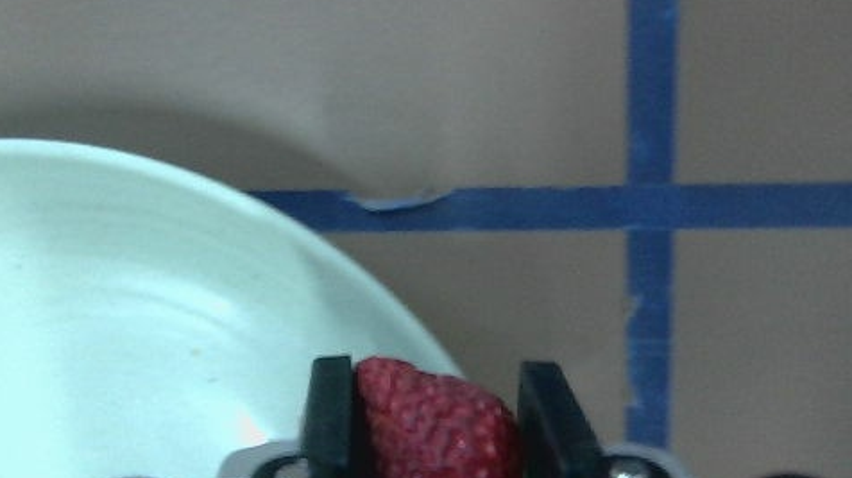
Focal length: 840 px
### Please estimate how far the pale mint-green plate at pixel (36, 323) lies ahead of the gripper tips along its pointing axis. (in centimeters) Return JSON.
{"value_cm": 3.0}

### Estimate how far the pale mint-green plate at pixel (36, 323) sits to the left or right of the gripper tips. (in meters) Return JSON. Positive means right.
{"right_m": -0.090}

